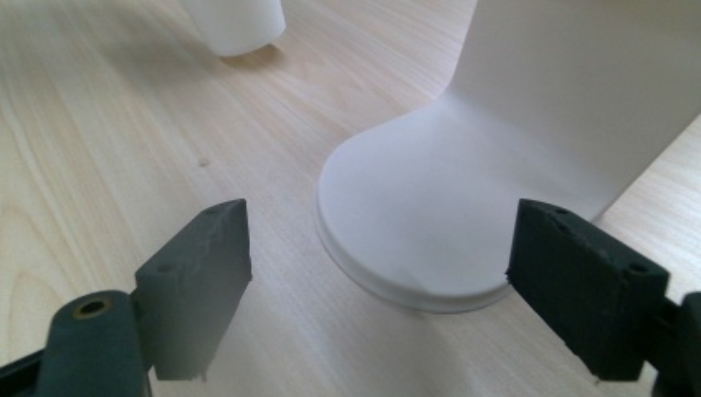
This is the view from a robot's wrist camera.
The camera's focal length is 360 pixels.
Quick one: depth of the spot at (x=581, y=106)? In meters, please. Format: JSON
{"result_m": 0.152}

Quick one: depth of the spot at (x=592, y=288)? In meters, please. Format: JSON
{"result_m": 0.065}

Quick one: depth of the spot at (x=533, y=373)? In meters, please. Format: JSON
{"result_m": 0.127}

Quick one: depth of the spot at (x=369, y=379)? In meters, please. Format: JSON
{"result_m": 0.120}

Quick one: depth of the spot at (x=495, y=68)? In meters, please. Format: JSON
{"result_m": 0.181}

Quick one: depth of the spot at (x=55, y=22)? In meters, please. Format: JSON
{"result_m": 0.270}

